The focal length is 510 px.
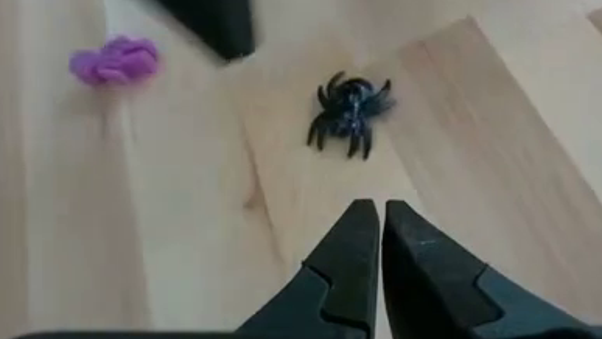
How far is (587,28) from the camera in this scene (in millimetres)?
150

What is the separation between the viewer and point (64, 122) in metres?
0.209

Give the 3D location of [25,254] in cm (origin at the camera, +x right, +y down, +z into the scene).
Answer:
(-9.7, 3.0, 18.7)

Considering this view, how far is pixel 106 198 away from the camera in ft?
0.610

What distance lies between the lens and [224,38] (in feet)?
0.490

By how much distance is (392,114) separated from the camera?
161mm

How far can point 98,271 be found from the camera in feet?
0.572

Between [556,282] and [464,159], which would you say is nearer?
[556,282]

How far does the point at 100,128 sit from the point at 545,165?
0.524 ft

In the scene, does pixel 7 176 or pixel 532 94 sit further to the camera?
pixel 7 176

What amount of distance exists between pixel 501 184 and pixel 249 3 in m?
0.089

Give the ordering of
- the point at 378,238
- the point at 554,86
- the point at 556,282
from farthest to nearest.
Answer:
the point at 554,86, the point at 556,282, the point at 378,238

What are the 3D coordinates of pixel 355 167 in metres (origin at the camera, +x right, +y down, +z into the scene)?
(0.017, -0.001, 0.158)

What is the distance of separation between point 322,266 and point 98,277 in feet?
0.400

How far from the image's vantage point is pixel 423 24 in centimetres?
17.1

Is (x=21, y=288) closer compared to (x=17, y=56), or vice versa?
(x=21, y=288)

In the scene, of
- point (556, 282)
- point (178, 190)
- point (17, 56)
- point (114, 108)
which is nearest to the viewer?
point (556, 282)

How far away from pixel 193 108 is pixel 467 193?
0.103 meters

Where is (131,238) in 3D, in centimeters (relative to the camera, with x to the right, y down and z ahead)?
(-5.6, 2.3, 17.5)

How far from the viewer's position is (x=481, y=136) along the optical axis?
0.148m

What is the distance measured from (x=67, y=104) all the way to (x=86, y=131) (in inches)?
0.75

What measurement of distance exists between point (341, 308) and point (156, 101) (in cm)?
15.2

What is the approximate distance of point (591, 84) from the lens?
0.143 meters
